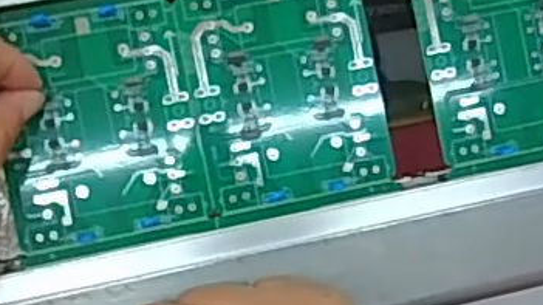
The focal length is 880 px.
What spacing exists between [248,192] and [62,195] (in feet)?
0.228

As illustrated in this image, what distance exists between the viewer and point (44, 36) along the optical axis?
1.104 ft

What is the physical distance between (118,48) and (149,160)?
0.043 m

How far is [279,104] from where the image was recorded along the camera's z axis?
0.343 metres

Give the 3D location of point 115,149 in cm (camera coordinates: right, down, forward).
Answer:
(-5.9, -0.1, 33.8)

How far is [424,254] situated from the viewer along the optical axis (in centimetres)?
33.5

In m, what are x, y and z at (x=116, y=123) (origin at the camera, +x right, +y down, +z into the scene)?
(-0.058, -0.011, 0.337)

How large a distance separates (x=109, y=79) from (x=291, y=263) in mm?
98

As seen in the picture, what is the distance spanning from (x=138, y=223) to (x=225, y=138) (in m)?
0.046

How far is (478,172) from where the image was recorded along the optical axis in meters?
0.347

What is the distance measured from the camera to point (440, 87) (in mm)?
349

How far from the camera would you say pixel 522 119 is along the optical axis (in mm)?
349

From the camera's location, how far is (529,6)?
13.84 inches

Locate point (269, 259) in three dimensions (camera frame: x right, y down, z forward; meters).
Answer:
(-0.001, 0.040, 0.328)

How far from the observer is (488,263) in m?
0.336

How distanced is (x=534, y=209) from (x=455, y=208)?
0.032 metres

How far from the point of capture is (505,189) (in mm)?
341

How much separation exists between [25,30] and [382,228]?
0.153 meters
